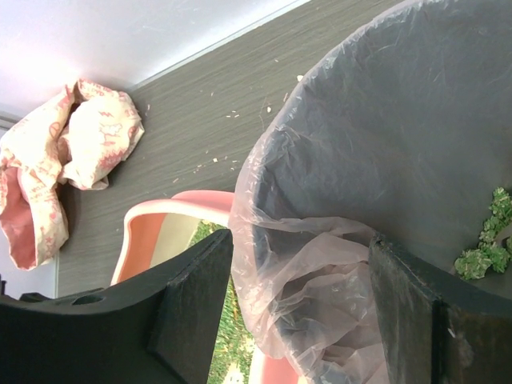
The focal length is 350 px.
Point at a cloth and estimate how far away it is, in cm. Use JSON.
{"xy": [77, 136], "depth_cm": 62.6}
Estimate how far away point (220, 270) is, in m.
0.130
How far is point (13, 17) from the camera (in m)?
0.530
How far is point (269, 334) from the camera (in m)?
0.185
